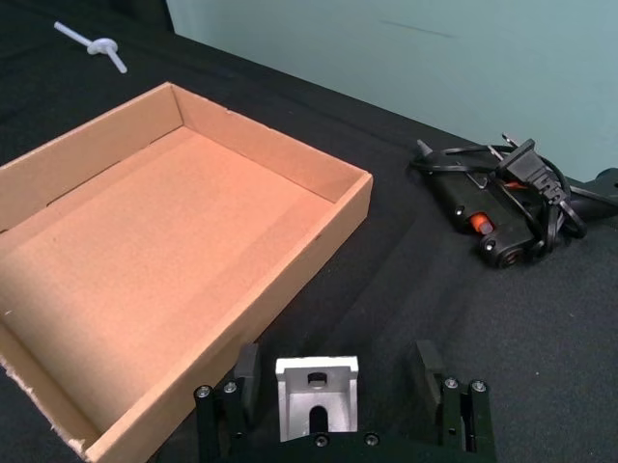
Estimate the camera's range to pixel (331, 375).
about 17.4 cm
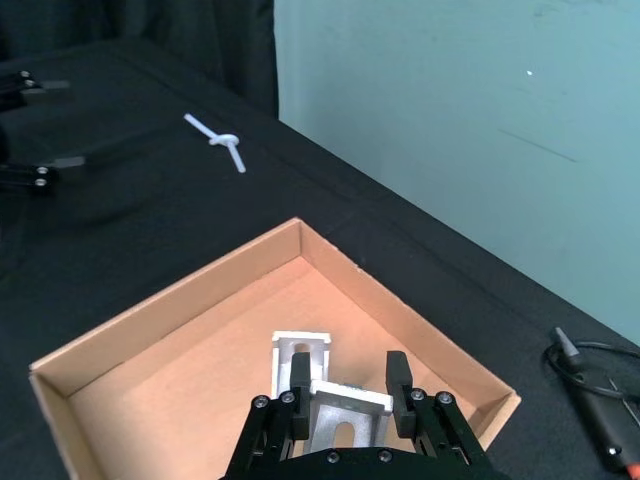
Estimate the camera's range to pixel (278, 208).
about 38.9 cm
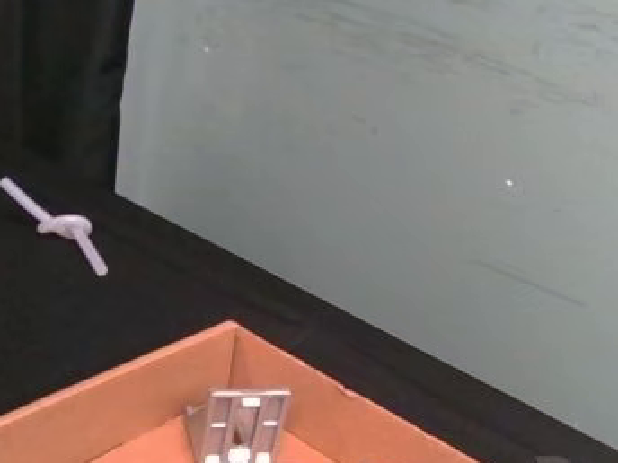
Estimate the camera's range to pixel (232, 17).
about 83.8 cm
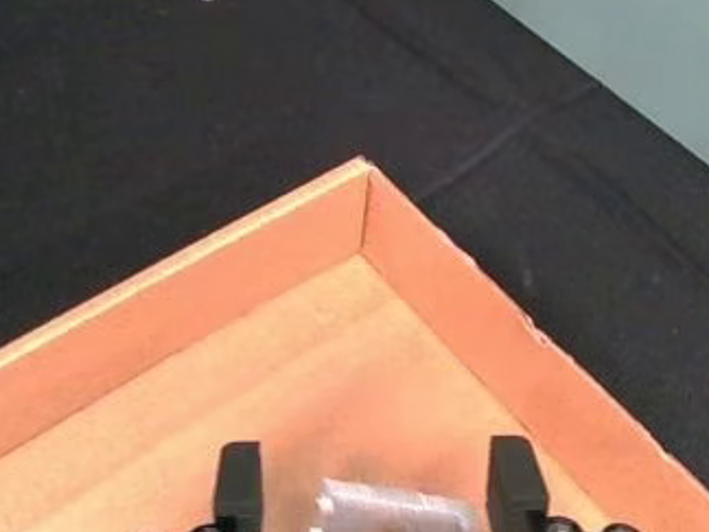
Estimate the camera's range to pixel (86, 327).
about 21.5 cm
